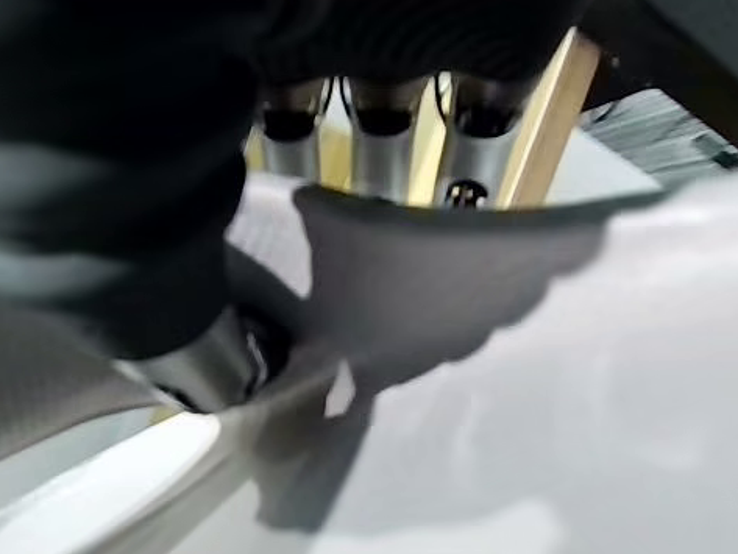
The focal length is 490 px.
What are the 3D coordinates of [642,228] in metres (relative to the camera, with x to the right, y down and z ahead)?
(0.052, -0.009, 0.097)

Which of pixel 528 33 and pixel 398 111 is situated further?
pixel 398 111

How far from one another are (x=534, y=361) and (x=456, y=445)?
0.023 meters

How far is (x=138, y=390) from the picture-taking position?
11.2 cm

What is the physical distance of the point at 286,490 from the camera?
3.87 inches

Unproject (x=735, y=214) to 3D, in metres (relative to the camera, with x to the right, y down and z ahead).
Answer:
(0.067, -0.011, 0.096)

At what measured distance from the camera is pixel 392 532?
85 millimetres

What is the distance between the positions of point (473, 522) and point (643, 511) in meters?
0.025

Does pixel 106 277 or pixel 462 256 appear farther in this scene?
pixel 462 256

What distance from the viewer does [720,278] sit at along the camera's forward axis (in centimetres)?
9.1

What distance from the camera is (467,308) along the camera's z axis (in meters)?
0.101

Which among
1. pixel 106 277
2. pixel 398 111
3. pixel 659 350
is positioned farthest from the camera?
pixel 398 111

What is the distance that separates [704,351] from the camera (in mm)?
86

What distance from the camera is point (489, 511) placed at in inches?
3.12

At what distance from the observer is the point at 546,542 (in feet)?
0.236

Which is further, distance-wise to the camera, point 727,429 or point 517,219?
point 517,219

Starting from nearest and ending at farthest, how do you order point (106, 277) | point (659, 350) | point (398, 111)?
point (106, 277) < point (659, 350) < point (398, 111)

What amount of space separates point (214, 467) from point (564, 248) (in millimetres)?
92

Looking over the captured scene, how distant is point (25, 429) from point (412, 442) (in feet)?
0.293

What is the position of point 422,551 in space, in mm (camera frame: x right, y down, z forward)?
(9, 47, 80)

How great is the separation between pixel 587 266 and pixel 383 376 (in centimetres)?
4.6

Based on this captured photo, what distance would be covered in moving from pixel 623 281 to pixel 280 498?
8.0 cm

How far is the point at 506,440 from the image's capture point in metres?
0.087
